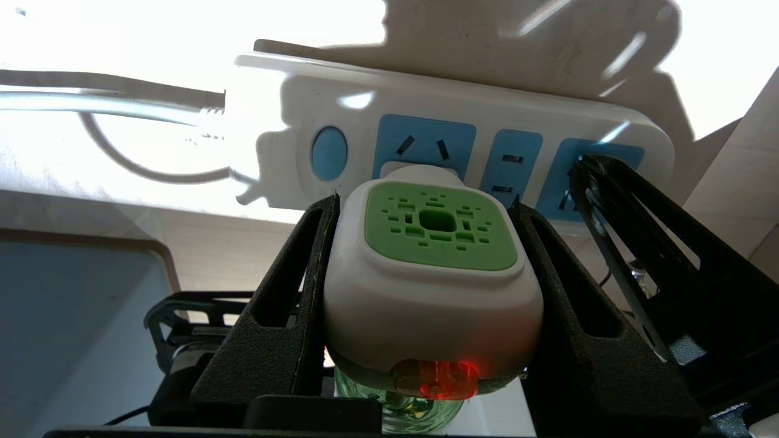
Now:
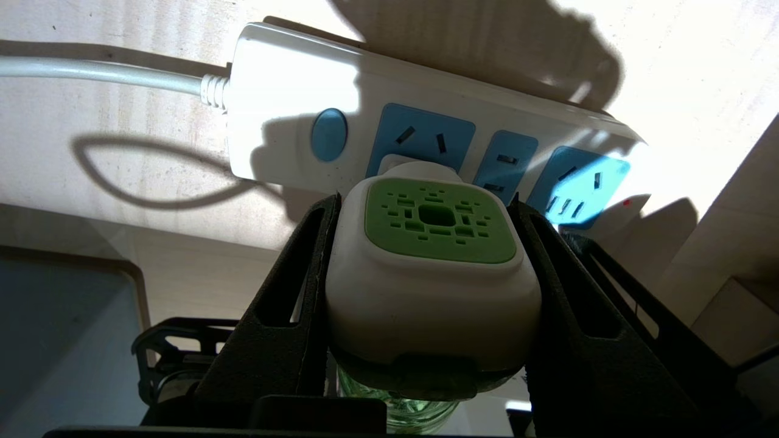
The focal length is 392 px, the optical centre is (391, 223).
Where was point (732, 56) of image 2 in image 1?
out of view
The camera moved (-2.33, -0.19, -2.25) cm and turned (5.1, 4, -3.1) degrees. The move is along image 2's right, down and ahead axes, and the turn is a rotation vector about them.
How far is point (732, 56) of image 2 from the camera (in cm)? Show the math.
Match in image 1: out of view, so can't triangulate
Estimated depth ≈ 14.5 cm
